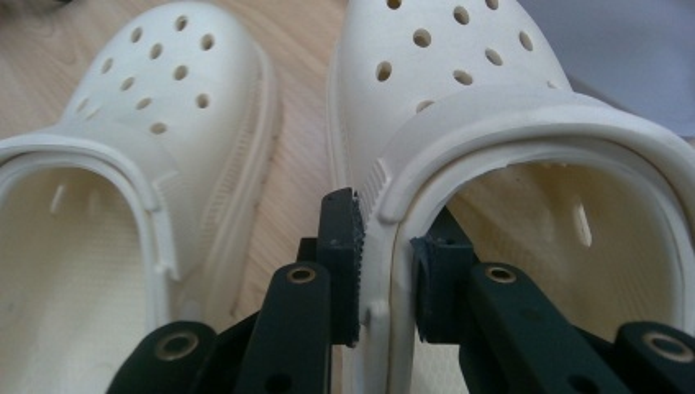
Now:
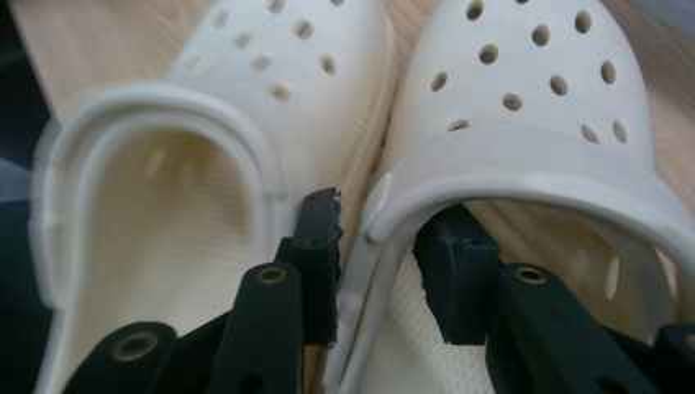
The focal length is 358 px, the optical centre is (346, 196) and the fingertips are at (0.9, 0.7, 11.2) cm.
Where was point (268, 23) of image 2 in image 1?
[148, 68]
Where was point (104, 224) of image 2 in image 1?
[7, 256]
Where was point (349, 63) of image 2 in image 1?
[221, 97]
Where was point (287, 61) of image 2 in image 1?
[166, 100]
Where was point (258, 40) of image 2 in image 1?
[140, 83]
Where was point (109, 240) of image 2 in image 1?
[15, 271]
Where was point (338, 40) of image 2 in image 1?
[210, 79]
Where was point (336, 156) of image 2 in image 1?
[217, 171]
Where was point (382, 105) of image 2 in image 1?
[264, 127]
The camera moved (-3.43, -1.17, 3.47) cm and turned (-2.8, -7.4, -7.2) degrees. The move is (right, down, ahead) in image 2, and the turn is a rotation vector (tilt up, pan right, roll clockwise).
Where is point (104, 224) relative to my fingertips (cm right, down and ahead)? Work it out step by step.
In image 1: (7, 256)
Lens distortion: small
Without the rotation = (7, 256) rotated by (2.8, 7.4, 7.2) degrees = (83, 197)
Disparity in y = 197 - 224 = -27 px
Pixels from centre = 197 - 196 = 1 px
Depth = (focal length * move down - pixels from centre * move ahead) / disparity = (358 * (-1.17) - 1 * 3.47) / (-27) = (-418.86 - 3.47) / (-27) = -422.33 / (-27) = 15.6 cm
Right of the camera ≈ -10.7 cm
Down from the camera ≈ 1.2 cm
Offset = (right, down, depth) - fingertips = (-10.7, 1.2, 15.6) - (0.9, 0.7, 11.2) = (-11.6, 0.5, 4.4) cm
If I closed now, would that point be between the fingertips? no
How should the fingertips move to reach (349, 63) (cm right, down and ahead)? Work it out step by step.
In image 1: (221, 97)
Lens distortion: small
Without the rotation = (221, 97) rotated by (2.8, 7.4, 7.2) degrees = (283, 70)
Disparity in x = 283 - 349 = -66 px
Pixels from centre = 283 - 346 = -63 px
Depth = (focal length * move right - pixels from centre * move ahead) / disparity = (358 * (-3.43) - (-63) * 3.47) / (-66) = (-1227.94 - (-218.61)) / (-66) = -1009.33 / (-66) = 15.3 cm
Right of the camera = (x - centre x) * depth / focal length = (349 - 346) * 15.3 / 358 = 0.1 cm
Down from the camera = (y - centre y) * depth / focal length = (63 - 196) * 15.3 / 358 = -5.7 cm
Offset = (right, down, depth) - fingertips = (0.1, -5.7, 15.3) - (0.9, 0.7, 11.2) = (-0.8, -6.4, 4.1) cm
If I closed now, would that point be between the fingertips? no
